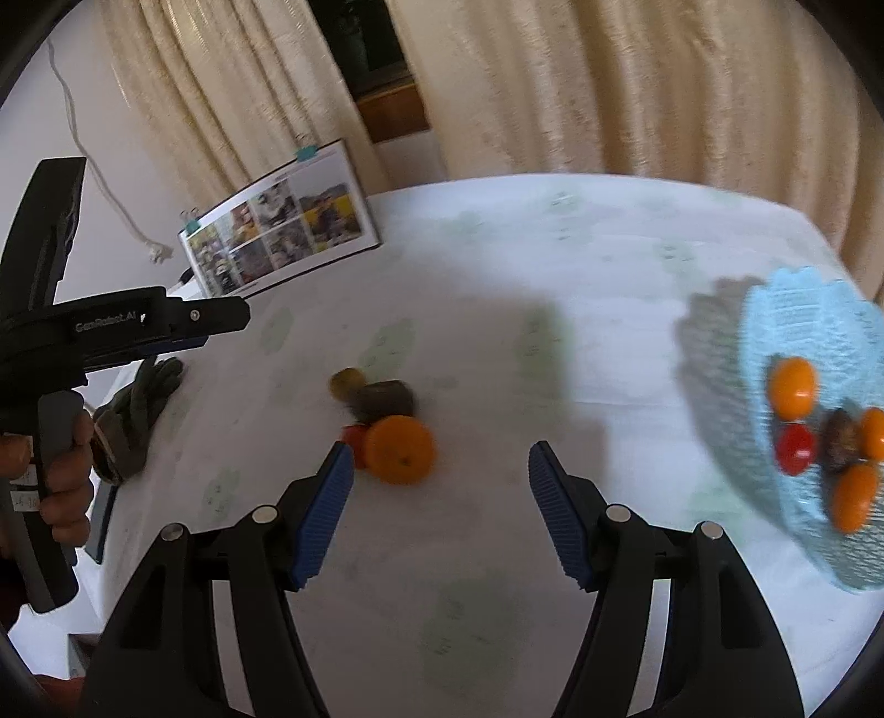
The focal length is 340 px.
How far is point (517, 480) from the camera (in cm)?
17.4
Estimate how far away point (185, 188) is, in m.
0.70
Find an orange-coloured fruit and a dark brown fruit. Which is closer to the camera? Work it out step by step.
Orange-coloured fruit: at (400, 447), depth ≈ 17.4 cm
Dark brown fruit: at (373, 402), depth ≈ 20.5 cm
Compare the depths: 17.4 < 20.5
Closer: orange-coloured fruit
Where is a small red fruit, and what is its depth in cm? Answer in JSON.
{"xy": [354, 434], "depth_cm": 19.9}
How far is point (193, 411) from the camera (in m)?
0.30
